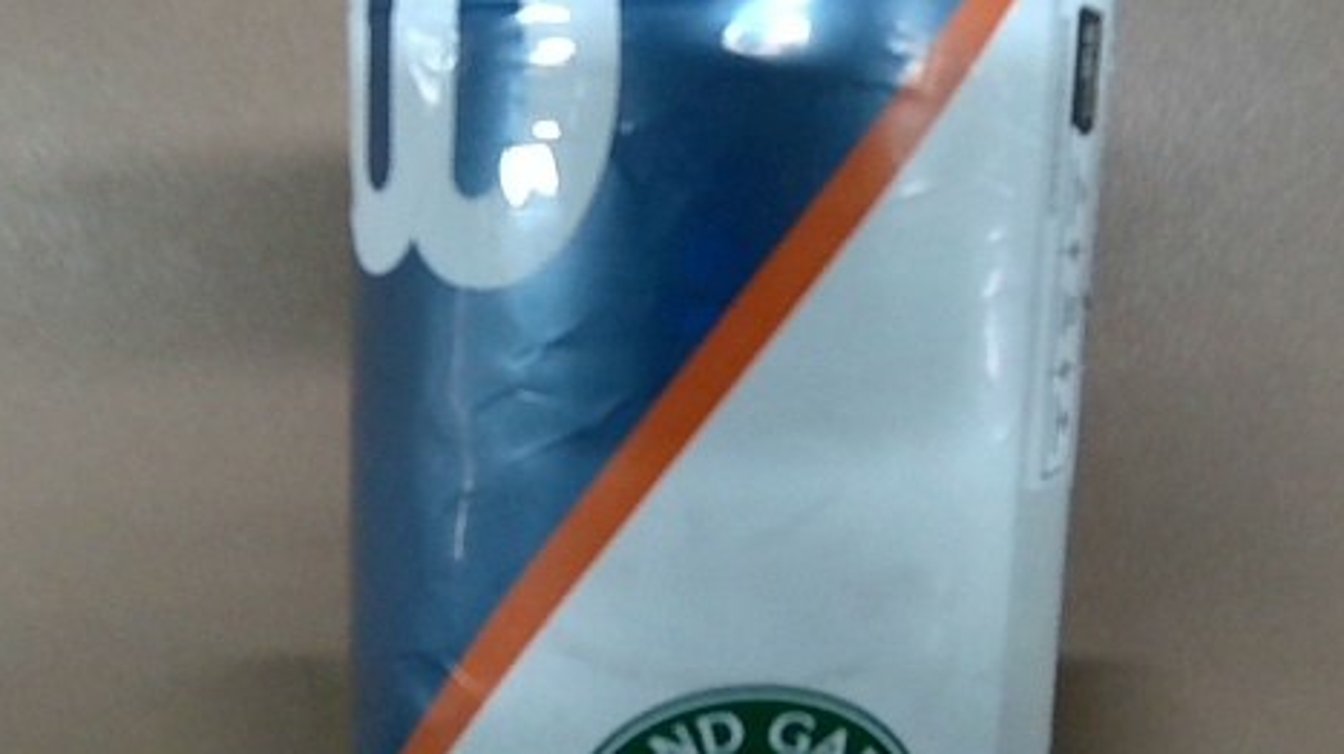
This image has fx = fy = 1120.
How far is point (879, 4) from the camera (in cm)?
7.7
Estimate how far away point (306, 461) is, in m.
0.16
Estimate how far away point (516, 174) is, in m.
0.08
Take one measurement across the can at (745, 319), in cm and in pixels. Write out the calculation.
True span ≈ 5.9 cm
Opposite edges: (358, 319), (1083, 319)
Span in pixels = 1083 − 358 = 725 px
